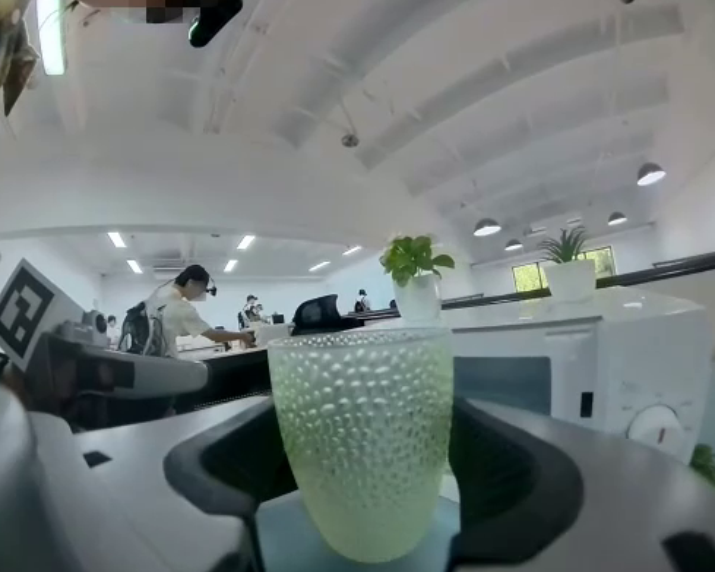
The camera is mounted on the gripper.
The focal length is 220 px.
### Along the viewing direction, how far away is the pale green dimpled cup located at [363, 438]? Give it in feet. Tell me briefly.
About 0.2 feet.

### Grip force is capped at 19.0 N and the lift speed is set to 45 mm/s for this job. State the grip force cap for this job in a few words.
19.0 N

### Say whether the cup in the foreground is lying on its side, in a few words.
No, it's upright.

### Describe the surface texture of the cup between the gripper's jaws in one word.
Dimpled

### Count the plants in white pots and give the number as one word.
Two

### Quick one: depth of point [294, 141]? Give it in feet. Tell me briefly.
It's about 9.5 feet away.

